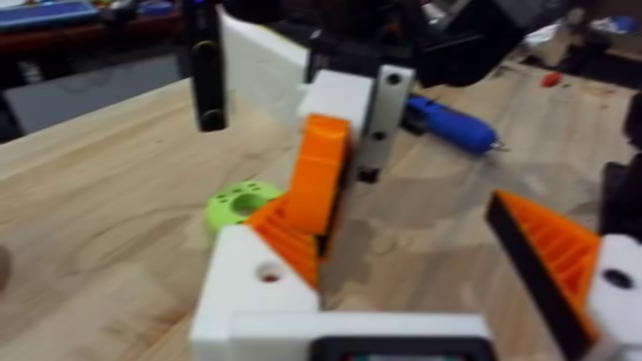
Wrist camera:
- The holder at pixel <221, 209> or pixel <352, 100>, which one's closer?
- pixel <352, 100>
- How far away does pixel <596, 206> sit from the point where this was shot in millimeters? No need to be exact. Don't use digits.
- four hundred fifty-eight millimetres
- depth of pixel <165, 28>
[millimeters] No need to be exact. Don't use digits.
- one thousand four hundred seventy-six millimetres
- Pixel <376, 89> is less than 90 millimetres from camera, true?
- no
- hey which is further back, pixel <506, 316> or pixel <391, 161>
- pixel <391, 161>
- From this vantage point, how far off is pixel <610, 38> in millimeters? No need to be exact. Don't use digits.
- one thousand six hundred twenty millimetres
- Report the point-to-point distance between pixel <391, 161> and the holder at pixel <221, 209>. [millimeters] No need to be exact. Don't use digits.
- two hundred fifty millimetres
